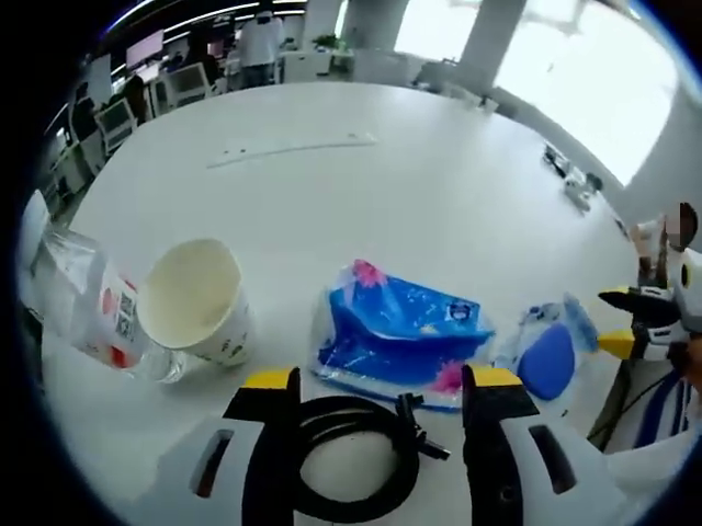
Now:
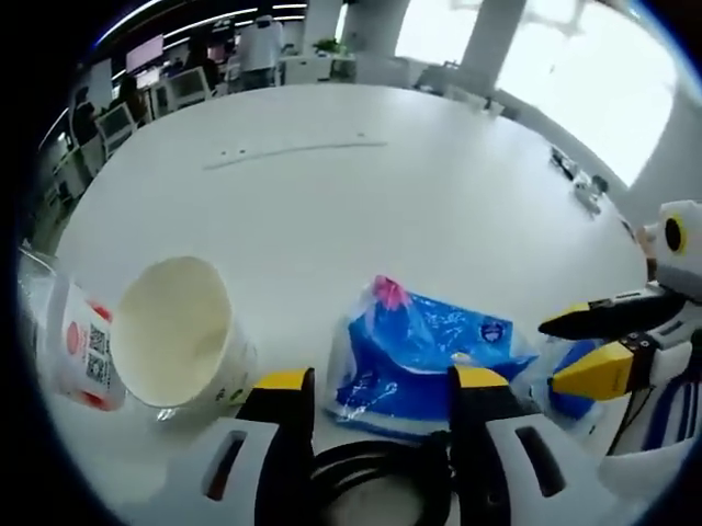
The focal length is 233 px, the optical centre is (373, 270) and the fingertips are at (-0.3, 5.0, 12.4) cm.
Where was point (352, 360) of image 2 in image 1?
[332, 327]
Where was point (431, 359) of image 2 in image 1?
[401, 330]
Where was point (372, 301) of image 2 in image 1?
[351, 280]
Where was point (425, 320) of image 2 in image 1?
[398, 298]
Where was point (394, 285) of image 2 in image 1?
[371, 267]
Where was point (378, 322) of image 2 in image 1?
[356, 298]
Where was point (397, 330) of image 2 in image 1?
[372, 304]
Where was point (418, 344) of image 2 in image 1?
[390, 317]
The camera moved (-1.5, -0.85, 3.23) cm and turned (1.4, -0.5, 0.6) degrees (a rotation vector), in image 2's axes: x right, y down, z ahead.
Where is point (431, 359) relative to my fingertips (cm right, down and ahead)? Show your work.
Match in image 1: (401, 330)
Lens distortion: too large to triangulate
Estimated depth ≈ 14.4 cm
Right of the camera ≈ 3.9 cm
Down from the camera ≈ 6.0 cm
From the fingertips = (right, down, depth) - fingertips = (3.9, 6.0, 14.4) - (-0.3, 5.0, 12.4) = (4.2, 1.0, 2.0) cm
Is that point where the fingertips would close? no
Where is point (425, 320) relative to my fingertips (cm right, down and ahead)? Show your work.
Match in image 1: (398, 298)
Lens distortion: small
Without the rotation = (398, 298) rotated by (-1.4, 0.5, -0.6) degrees = (400, 304)
Shift in x = 400 - 425 = -25 px
Pixels from centre = 400 - 373 = 27 px
Depth = (focal length * move right - pixels from centre * move ahead) / shift = (233 * (-1.5) - 27 * 3.23) / (-25) = (-349.5 - 87.21) / (-25) = -436.71 / (-25) = 17.5 cm
Right of the camera ≈ 4.0 cm
Down from the camera ≈ 3.9 cm
From the fingertips = (right, down, depth) - fingertips = (4.0, 3.9, 17.5) - (-0.3, 5.0, 12.4) = (4.3, -1.1, 5.1) cm
Is that point where the fingertips would close? no
